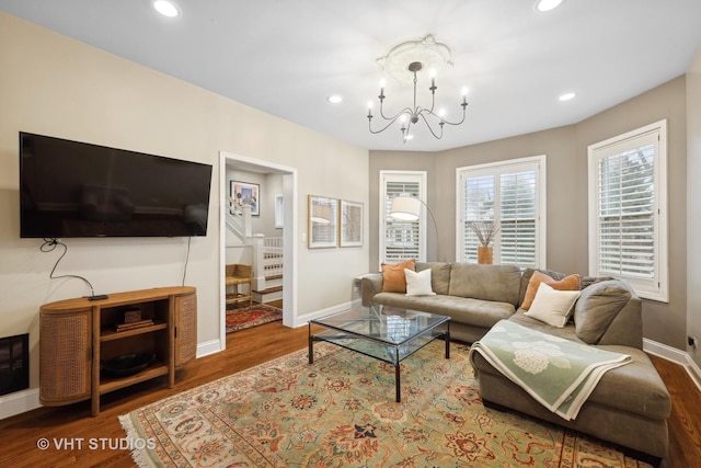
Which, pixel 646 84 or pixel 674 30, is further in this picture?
pixel 646 84

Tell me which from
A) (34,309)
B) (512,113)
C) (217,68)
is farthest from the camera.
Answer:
(512,113)

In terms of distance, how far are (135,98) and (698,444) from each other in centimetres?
460

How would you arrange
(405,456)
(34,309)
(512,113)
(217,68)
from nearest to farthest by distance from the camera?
(405,456) < (34,309) < (217,68) < (512,113)

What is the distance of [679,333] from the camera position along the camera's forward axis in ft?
9.12

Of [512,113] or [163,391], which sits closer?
[163,391]

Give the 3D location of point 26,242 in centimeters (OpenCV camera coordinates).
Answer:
(-224, 6, 206)

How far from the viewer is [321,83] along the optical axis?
2.87 meters

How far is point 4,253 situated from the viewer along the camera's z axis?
1.99 m

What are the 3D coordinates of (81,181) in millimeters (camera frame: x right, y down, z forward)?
(-1933, -378, 2146)

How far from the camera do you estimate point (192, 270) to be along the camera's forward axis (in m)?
2.92

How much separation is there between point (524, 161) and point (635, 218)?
152cm

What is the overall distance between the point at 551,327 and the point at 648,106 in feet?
8.09

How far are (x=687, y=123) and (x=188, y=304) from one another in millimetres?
4674

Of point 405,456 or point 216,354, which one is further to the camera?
point 216,354

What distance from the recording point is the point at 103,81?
2.38m

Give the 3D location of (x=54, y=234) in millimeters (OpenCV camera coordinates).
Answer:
(-2060, 0, 2076)

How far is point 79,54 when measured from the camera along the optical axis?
2270mm

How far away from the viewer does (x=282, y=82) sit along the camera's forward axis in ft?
9.37

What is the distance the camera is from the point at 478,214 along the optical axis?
4.68m

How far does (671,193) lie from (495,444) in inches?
116

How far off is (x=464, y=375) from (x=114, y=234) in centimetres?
310

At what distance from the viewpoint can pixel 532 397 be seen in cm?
187
